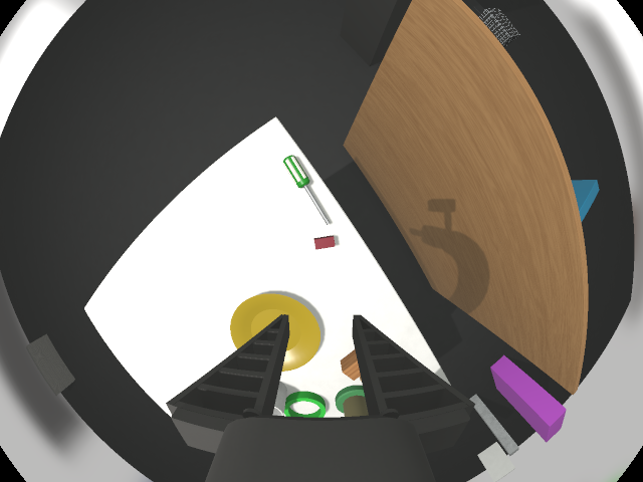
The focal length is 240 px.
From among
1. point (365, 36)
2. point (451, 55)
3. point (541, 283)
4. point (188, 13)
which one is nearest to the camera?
point (451, 55)

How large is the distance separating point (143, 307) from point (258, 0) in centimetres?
189.3

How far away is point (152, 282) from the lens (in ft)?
1.39

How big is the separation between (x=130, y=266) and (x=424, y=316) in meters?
1.44

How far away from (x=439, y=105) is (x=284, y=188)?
33.5cm

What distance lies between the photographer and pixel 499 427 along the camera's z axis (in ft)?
3.31

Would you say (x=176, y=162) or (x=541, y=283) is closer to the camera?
(x=541, y=283)

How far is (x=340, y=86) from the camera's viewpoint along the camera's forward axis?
3.641ft

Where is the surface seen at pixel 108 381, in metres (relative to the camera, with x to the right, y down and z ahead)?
(-2.099, 1.378, 1.353)

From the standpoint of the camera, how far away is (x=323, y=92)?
1.11m

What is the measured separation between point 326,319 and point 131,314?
479 mm

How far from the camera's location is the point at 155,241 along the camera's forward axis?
0.41 m

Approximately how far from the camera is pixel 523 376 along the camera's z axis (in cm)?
109.1

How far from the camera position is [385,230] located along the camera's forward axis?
4.018 feet

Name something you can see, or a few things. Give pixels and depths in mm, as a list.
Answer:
- block (325, 242): 401 mm
- plate (269, 310): 433 mm
- screwdriver (301, 180): 382 mm

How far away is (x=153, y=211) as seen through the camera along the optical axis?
117.1 centimetres

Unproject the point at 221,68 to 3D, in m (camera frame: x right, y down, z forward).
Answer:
(-0.596, -1.028, 1.066)
